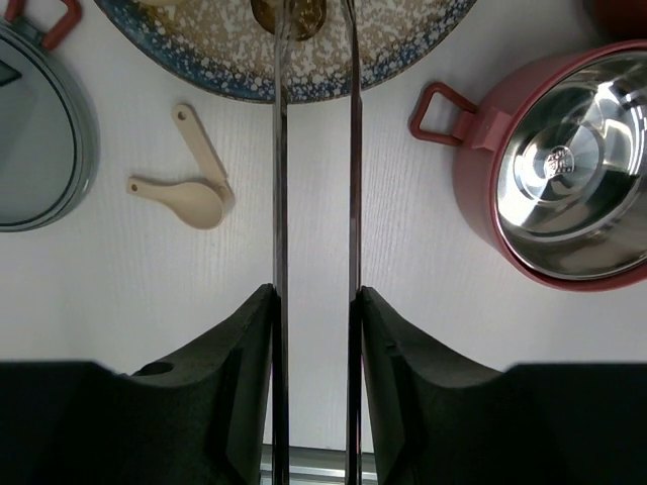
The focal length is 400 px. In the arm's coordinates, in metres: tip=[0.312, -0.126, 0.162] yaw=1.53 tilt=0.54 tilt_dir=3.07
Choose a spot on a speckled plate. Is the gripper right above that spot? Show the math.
Speckled plate: pixel (209, 42)
Going straight down, the gripper lands at: (318, 206)
Error right in the image ≈ -0.069 m
Error up in the image ≈ 0.107 m
Image right, in the arm's axes = (cos(yaw), sin(yaw)) = (cos(1.53), sin(1.53)) = (0.041, 0.999)
Image up, in the arm's axes = (-sin(yaw), cos(yaw)) = (-0.999, 0.041)
Move = error right × image right + error up × image up = -0.069 × (0.041, 0.999) + 0.107 × (-0.999, 0.041) = (-0.110, -0.065) m
Target = tip + move = (0.312, -0.126) + (-0.110, -0.065) = (0.202, -0.191) m
Distance to move = √((-0.110)² + (-0.065)²) = 0.128 m
Lined up (within 0.02 m)? 0.128 ≥ 0.02, so no
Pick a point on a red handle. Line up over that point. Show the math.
Red handle: pixel (463, 103)
Going straight down, the gripper lands at: (318, 206)
Error right in the image ≈ 0.097 m
Error up in the image ≈ 0.074 m
Image right, in the arm's axes = (cos(yaw), sin(yaw)) = (cos(1.53), sin(1.53)) = (0.041, 0.999)
Image up, in the arm's axes = (-sin(yaw), cos(yaw)) = (-0.999, 0.041)
Move = error right × image right + error up × image up = 0.097 × (0.041, 0.999) + 0.074 × (-0.999, 0.041) = (-0.070, 0.100) m
Target = tip + move = (0.312, -0.126) + (-0.070, 0.100) = (0.242, -0.026) m
Distance to move = √((-0.070)² + 0.100²) = 0.122 m
Lined up before the move (within 0.02 m)? 0.122 ≥ 0.02, so no
